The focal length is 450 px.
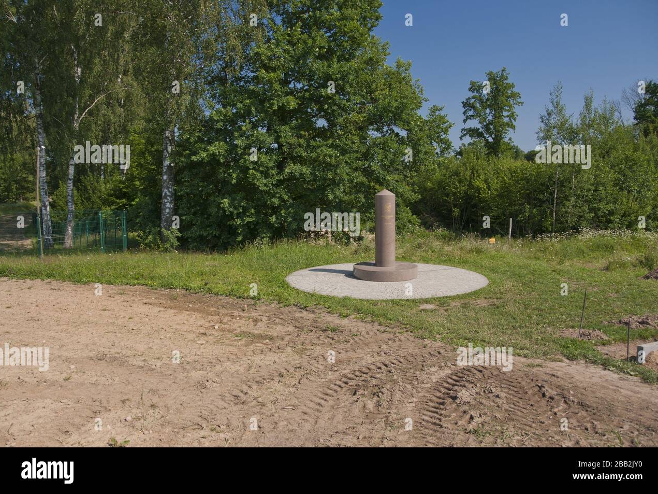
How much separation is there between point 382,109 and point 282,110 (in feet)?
13.1

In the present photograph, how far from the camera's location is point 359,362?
20.6 ft

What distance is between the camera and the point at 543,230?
73.8ft

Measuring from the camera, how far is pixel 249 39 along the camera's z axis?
1813 centimetres

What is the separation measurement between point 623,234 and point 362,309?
16.1 meters

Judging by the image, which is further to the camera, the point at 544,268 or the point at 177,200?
the point at 177,200

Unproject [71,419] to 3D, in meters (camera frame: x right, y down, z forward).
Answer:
(-2.57, 1.72, 4.54)

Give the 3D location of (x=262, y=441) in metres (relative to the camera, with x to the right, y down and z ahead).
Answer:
(-0.61, 1.79, 4.19)

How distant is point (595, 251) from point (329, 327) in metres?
13.6

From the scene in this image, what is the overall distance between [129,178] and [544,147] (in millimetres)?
22566

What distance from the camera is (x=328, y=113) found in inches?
709

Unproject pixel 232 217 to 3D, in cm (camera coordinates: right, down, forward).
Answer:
(-380, -116, 1788)

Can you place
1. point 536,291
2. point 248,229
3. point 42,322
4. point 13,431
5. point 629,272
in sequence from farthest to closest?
point 248,229 > point 629,272 > point 536,291 > point 42,322 > point 13,431

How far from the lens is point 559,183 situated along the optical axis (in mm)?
21260

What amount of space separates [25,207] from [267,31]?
1654 inches

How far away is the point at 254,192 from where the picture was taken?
17.6 m

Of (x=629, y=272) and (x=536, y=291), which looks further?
(x=629, y=272)

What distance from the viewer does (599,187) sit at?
69.0 feet

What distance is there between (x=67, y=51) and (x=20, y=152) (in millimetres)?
6803

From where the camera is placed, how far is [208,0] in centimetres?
1684

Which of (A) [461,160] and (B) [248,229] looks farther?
(A) [461,160]

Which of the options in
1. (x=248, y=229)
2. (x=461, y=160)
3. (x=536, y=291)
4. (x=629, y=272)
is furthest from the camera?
(x=461, y=160)

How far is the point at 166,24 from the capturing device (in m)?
17.0
